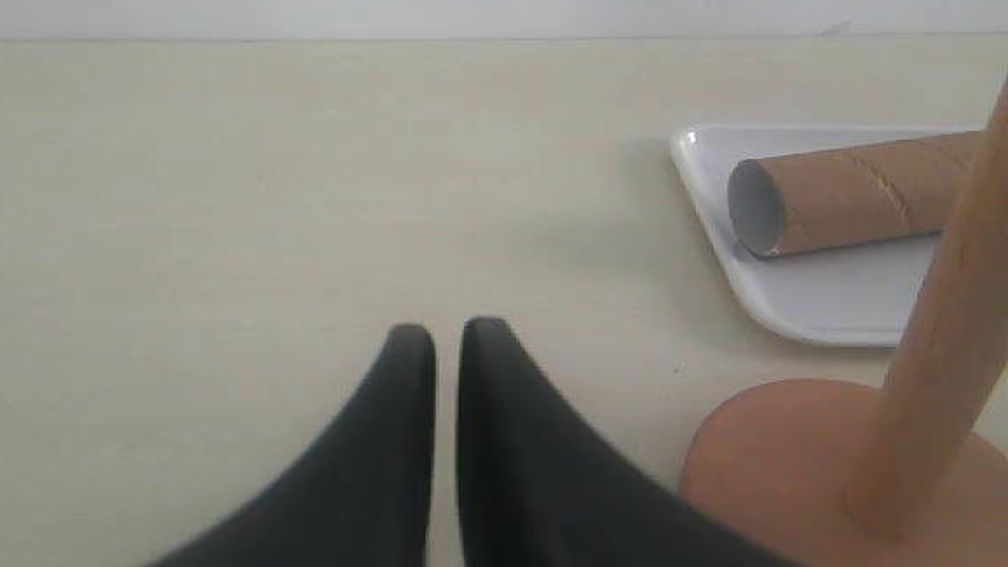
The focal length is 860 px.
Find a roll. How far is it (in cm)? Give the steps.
Position in the image: (890, 189)
Opposite edges: (851, 148), (863, 243)
Size in pixels = sqrt((863 - 851)^2 + (243 - 148)^2) = 96 px
True size ≈ 4.9 cm
Depth = focal length * true size / size in pixels = 860 * 4.9 / 96 = 43.9 cm
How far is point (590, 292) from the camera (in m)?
0.428
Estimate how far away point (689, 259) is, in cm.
45.0
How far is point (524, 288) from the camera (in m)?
0.429
